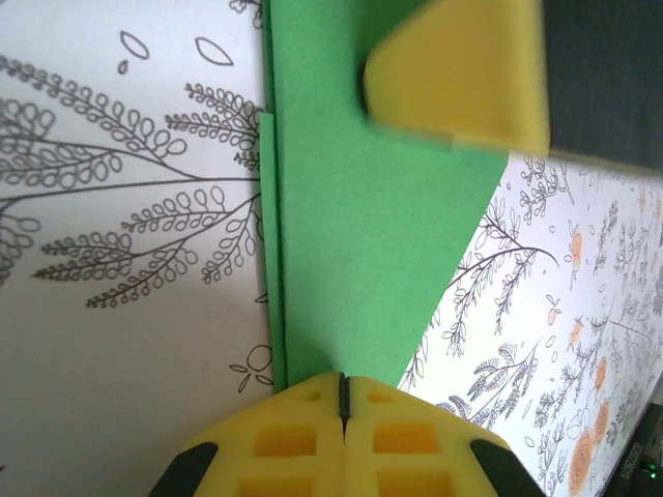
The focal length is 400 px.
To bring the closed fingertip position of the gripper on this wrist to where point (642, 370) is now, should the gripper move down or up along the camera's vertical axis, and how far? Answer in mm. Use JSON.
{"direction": "down", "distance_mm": 70}

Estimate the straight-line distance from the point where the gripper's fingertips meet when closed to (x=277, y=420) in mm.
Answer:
26

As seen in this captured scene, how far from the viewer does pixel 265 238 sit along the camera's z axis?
0.080 meters

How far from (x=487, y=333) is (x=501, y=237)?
0.036 m

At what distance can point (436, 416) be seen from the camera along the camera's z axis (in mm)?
71

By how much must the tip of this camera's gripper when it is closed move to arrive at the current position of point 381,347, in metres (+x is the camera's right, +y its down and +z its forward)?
(0.010, -0.009, 0.012)

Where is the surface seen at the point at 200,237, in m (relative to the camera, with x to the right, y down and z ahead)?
(-0.024, -0.002, 0.072)

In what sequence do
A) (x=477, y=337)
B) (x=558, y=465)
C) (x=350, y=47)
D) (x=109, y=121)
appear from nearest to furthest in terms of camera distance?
(x=109, y=121) → (x=350, y=47) → (x=477, y=337) → (x=558, y=465)

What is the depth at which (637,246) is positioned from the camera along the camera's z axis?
11.56 inches

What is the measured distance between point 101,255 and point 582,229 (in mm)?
221

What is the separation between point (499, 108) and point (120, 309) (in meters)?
0.072

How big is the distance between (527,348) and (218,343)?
145 millimetres

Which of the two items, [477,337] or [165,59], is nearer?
[165,59]

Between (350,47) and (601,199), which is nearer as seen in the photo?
(350,47)

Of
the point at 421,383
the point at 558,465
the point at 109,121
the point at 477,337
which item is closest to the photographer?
the point at 109,121

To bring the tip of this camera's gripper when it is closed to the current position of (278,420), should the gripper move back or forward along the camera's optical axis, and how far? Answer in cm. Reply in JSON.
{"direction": "back", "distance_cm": 2.3}

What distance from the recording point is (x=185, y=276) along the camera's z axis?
0.070 metres

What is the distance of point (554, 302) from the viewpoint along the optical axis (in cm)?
19.0

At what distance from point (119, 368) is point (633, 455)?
40.7 cm

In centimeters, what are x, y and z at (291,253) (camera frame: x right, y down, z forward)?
(-0.9, 0.1, 8.3)

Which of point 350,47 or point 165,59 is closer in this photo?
point 165,59

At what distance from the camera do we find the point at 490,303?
0.146 m

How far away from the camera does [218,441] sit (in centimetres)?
6.5

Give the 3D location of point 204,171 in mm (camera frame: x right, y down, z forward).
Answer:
(-23, -14, 71)

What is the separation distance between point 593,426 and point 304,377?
250 mm

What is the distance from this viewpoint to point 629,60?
63mm

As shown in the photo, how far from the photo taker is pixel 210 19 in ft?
0.228
